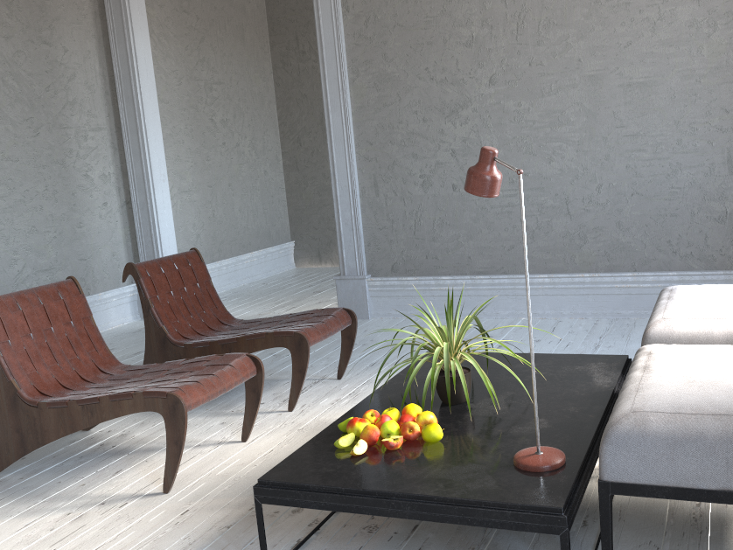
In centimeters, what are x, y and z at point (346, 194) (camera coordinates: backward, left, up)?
(-534, 13, 55)

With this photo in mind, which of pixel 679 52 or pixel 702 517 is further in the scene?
pixel 679 52

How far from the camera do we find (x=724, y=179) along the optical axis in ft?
14.2

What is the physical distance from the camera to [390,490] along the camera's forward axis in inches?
77.2

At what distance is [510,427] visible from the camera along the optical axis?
230cm

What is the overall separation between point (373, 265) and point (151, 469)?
2.60 metres

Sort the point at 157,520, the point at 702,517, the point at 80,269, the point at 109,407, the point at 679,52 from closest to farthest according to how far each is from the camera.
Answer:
the point at 702,517 → the point at 157,520 → the point at 109,407 → the point at 679,52 → the point at 80,269

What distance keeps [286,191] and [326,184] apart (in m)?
0.49

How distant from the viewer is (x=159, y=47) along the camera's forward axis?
6569 mm

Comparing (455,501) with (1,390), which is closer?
(455,501)

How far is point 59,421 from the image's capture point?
2.99 meters

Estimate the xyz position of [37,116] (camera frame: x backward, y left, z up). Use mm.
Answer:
(-5453, 2246, 1085)

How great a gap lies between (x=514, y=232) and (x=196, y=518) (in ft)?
9.69

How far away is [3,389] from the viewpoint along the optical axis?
3092 mm

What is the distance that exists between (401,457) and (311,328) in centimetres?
153

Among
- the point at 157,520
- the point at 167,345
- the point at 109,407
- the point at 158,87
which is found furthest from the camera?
the point at 158,87

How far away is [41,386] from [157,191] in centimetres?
317

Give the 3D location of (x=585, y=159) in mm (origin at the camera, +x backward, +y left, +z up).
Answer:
(-4631, -1334, 704)

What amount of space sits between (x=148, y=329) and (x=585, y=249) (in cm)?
260

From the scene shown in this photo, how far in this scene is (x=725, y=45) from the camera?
4.19 metres

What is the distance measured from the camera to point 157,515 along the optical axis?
266cm

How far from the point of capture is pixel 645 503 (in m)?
2.34

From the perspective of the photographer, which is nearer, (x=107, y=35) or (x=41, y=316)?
(x=41, y=316)
